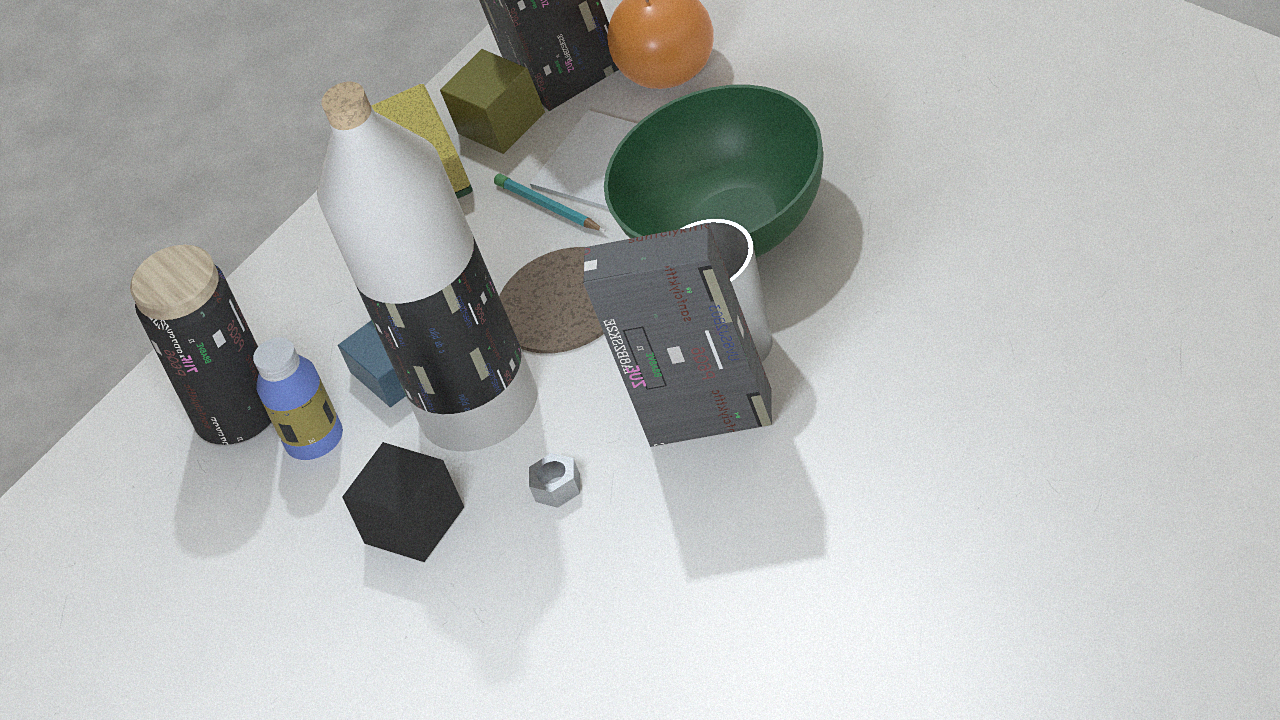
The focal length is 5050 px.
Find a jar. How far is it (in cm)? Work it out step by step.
Pixel: (201, 342)
Edges: (163, 365), (246, 323)
Apparent size = sqrt((246 - 163)**2 + (365 - 323)**2) = 93 px
Physical size ~ 6.6 cm
Distance from the camera = focal length * physical size / apparent size = 5050 * 6.6 / 93 = 358.4 cm
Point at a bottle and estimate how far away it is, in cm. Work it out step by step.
Pixel: (421, 277)
Edges: (358, 290), (473, 238)
Apparent size = sqrt((473 - 358)**2 + (290 - 238)**2) = 126 px
Physical size ~ 8.7 cm
Distance from the camera = focal length * physical size / apparent size = 5050 * 8.7 / 126 = 348.7 cm
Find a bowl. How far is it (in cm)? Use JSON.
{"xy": [718, 165], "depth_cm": 366.7}
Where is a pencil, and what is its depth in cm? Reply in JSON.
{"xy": [546, 202], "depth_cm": 369.6}
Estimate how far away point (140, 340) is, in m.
4.787
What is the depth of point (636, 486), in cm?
348.9
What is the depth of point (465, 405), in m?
3.522
